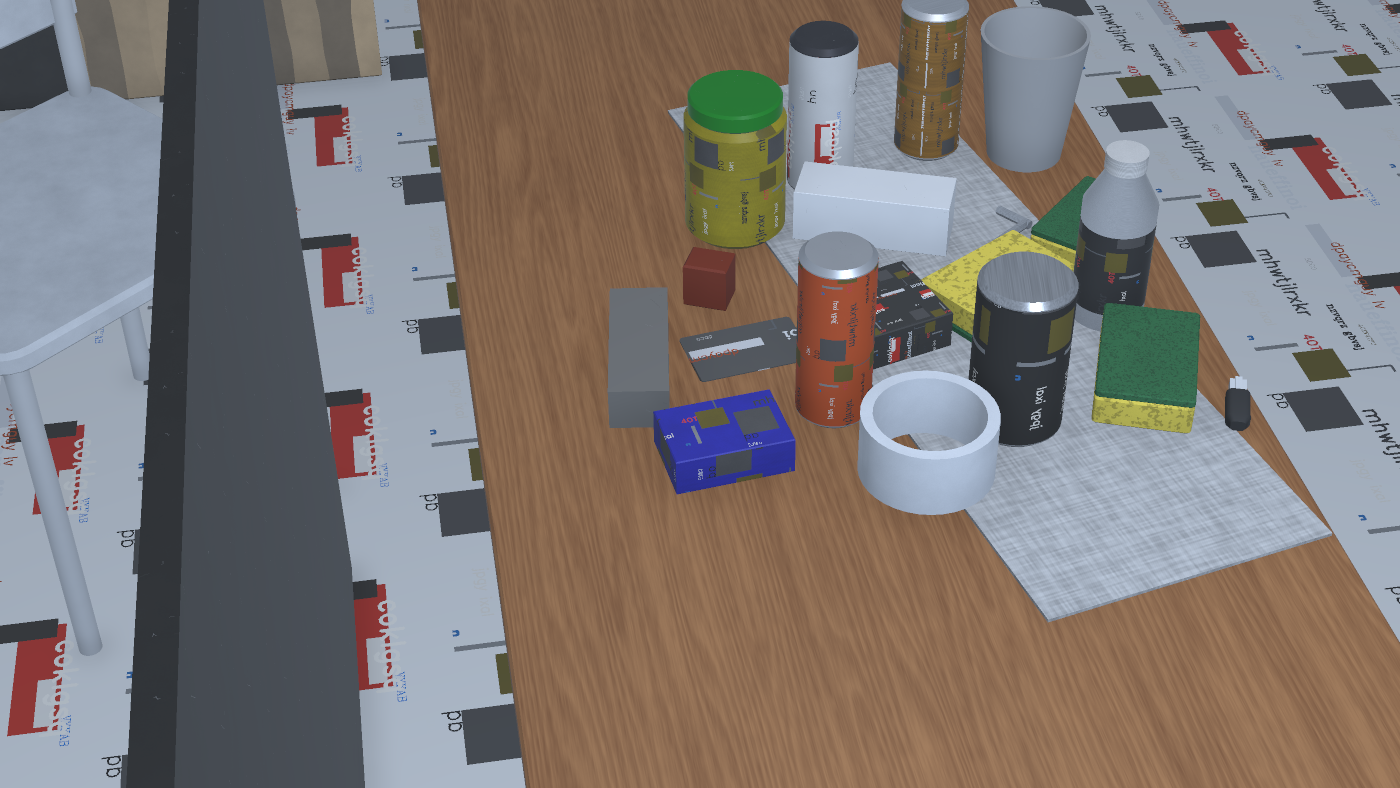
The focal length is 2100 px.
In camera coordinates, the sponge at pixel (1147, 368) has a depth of 1.5 meters.
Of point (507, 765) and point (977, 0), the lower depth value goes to point (977, 0).
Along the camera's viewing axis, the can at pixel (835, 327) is 1.4 meters out.
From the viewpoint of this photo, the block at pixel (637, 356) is 1.5 meters away.
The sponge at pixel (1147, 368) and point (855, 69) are 0.3 meters apart.
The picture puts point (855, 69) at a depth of 1.6 meters.
